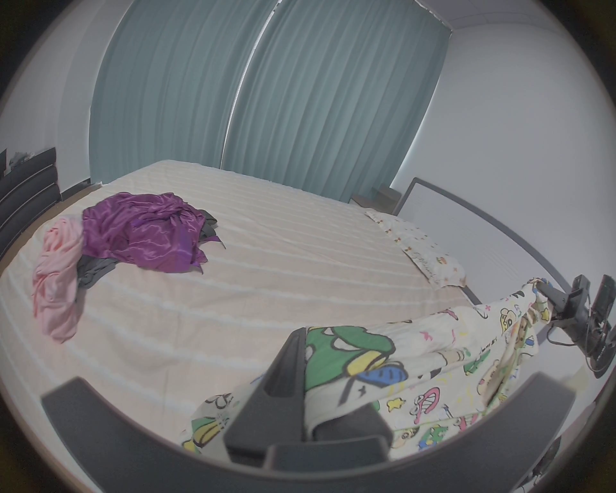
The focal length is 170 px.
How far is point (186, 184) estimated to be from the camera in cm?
66.4

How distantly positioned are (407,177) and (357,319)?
1.58 metres

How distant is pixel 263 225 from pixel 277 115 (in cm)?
109.9

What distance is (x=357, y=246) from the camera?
0.71 m

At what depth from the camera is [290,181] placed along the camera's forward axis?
1.45 m

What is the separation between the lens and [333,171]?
146.8cm

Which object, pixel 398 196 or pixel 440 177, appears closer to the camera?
pixel 440 177

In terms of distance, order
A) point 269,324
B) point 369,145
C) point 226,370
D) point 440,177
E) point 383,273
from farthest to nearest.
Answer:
point 369,145 > point 440,177 > point 383,273 > point 269,324 > point 226,370

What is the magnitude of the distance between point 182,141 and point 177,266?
1437mm

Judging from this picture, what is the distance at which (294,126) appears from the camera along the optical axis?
1.18 metres

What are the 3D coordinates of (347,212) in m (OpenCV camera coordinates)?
(0.278, -0.230, 1.100)

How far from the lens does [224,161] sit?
48.73 inches

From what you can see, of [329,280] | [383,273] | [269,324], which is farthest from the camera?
[383,273]

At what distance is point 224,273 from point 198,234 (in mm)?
126

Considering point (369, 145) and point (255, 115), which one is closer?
point (255, 115)

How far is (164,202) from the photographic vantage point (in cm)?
33.0

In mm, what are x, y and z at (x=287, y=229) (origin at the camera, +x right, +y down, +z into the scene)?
(-71, -63, 621)

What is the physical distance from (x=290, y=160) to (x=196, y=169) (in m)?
0.77

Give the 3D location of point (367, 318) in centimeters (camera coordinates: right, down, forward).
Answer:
(14.8, 17.7, 37.4)

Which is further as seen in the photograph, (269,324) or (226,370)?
(269,324)

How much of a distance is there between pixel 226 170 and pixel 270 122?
54.7 cm

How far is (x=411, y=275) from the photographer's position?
65.4 centimetres

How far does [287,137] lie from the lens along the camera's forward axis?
48.14 inches
